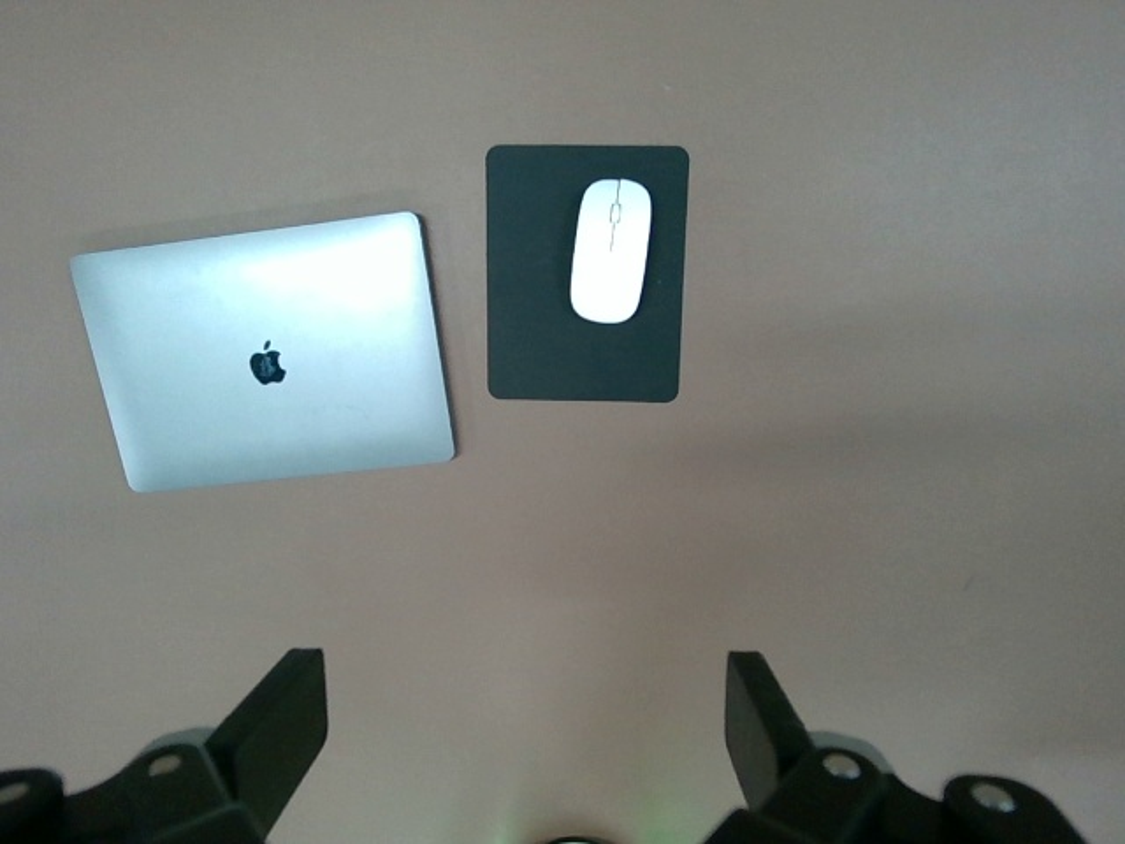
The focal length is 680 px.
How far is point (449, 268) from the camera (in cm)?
57.3
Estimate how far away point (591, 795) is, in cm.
68.2
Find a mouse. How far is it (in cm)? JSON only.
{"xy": [616, 215], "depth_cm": 54.0}
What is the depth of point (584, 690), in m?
0.66
